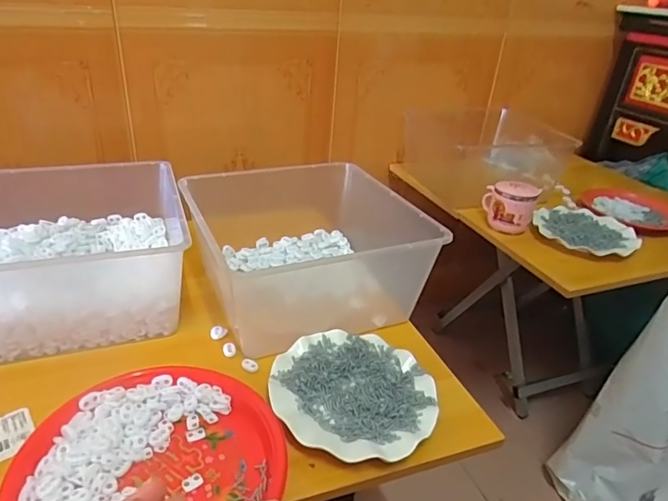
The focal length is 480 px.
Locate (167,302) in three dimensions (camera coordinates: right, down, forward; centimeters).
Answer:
(-20.5, 6.3, 58.0)

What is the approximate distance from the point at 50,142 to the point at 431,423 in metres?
0.832

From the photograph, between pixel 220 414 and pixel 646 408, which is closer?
pixel 220 414

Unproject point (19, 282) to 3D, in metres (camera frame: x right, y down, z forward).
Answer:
(-0.382, 0.039, 0.566)

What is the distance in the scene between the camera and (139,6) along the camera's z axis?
0.818m

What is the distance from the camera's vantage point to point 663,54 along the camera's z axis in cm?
113.4

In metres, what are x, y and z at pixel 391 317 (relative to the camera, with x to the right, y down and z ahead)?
(0.080, 0.093, 0.677)

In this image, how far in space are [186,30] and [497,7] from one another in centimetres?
66.8

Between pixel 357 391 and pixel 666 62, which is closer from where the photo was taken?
pixel 357 391

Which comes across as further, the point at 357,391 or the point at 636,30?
the point at 636,30

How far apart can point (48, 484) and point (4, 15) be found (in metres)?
0.748

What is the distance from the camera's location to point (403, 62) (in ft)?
3.529

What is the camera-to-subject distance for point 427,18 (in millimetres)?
1037

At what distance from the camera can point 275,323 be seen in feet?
2.084

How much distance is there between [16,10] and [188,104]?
1.012 feet

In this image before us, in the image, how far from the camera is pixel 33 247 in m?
0.673

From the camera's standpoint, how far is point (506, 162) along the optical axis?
119.6cm

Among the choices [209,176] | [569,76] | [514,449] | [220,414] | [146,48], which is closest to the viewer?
[220,414]

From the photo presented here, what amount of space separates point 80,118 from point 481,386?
112.8 cm

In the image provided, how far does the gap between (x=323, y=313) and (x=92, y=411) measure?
1.002 ft

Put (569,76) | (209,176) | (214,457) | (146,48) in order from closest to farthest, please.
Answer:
(214,457) → (209,176) → (146,48) → (569,76)

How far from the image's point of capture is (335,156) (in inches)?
44.44

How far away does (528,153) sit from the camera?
116.4 cm
